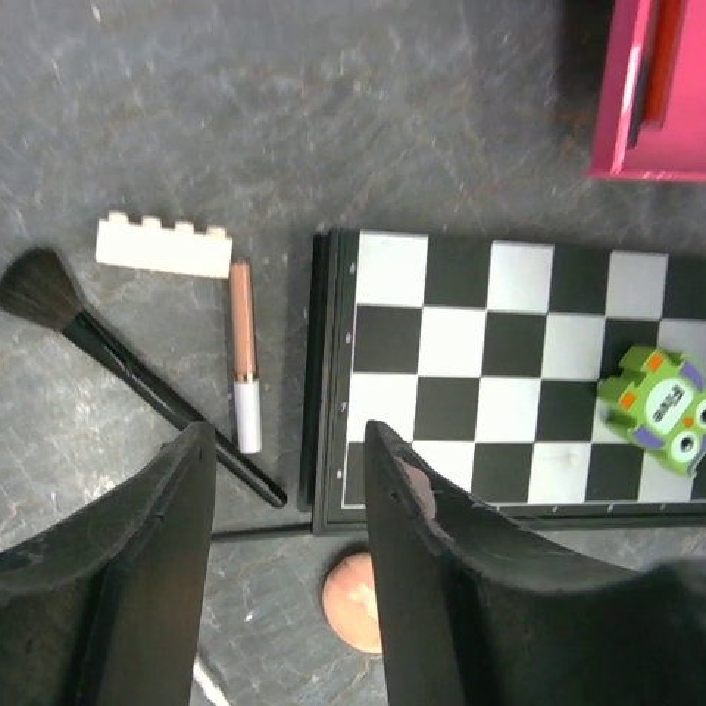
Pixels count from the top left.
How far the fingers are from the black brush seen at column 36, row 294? 21.0 centimetres
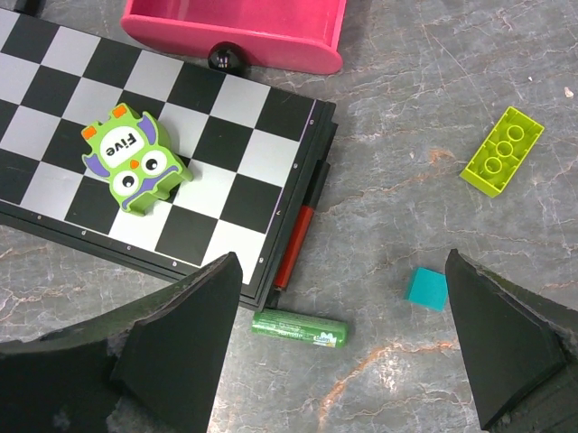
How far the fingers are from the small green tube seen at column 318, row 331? 14.2 centimetres
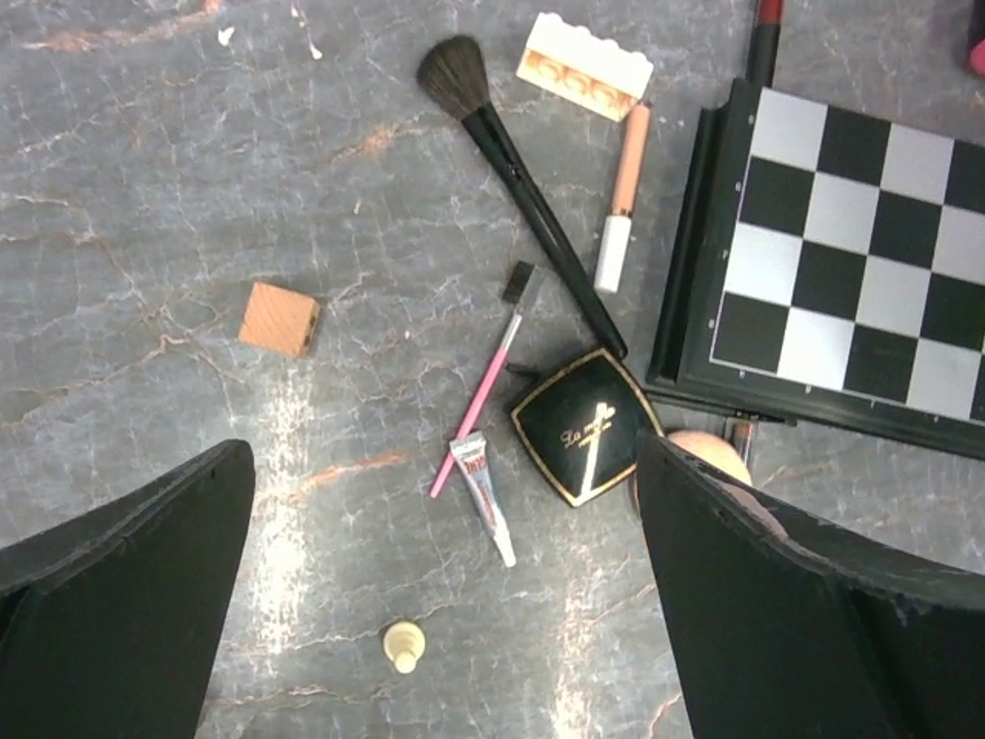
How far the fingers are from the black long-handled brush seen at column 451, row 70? 25.8 centimetres
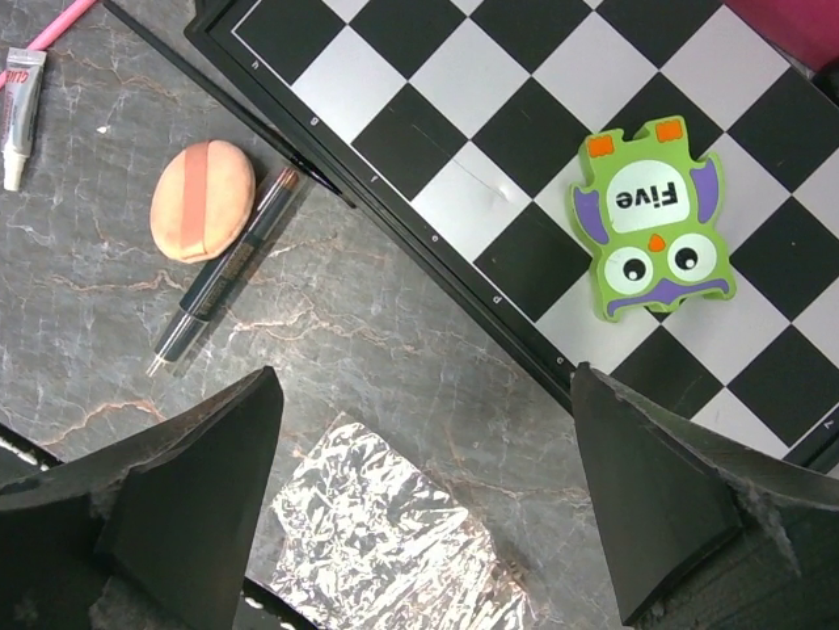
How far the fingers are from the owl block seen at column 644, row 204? 11.4 centimetres
